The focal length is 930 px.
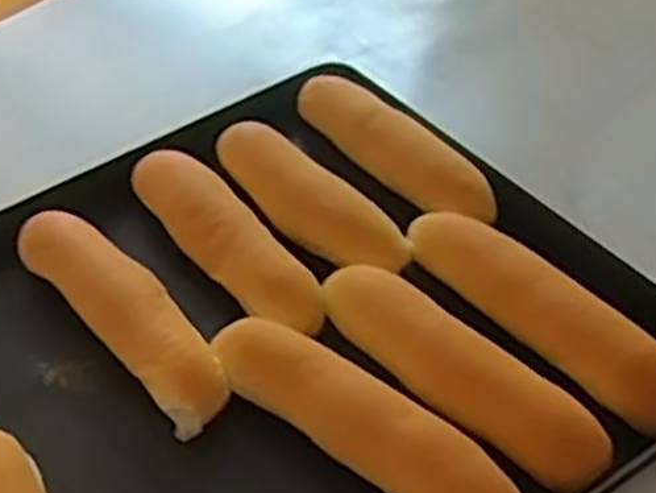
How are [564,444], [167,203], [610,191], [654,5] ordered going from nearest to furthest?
[564,444] → [167,203] → [654,5] → [610,191]

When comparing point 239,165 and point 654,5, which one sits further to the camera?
point 654,5

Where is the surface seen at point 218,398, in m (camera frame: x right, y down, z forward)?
(-0.062, 0.085, 0.517)

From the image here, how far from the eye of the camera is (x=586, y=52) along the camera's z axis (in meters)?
1.27

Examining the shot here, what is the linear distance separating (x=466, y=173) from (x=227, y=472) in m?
0.25

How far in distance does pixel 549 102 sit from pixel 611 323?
0.89 metres

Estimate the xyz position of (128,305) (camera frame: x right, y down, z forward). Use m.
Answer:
(-0.118, 0.035, 0.544)

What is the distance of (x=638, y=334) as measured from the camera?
0.52 m

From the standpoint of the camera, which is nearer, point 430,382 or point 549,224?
point 430,382

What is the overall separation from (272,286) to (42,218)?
0.528 ft

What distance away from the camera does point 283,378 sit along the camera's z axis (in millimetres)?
509

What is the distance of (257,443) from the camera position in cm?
50.9

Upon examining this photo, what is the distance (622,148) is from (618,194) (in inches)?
2.53

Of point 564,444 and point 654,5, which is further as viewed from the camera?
point 654,5

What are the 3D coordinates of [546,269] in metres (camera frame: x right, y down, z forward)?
(0.125, 0.014, 0.546)

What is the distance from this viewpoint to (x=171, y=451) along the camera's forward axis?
0.51 m

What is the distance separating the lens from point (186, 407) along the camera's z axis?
50.9 cm

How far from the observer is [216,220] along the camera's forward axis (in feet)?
1.94

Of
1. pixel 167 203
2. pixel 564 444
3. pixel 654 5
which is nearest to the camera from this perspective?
pixel 564 444

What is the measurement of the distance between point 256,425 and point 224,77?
0.53 meters

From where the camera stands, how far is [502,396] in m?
0.50

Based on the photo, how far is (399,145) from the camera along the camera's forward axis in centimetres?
64.2

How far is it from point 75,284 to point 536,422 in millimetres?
279
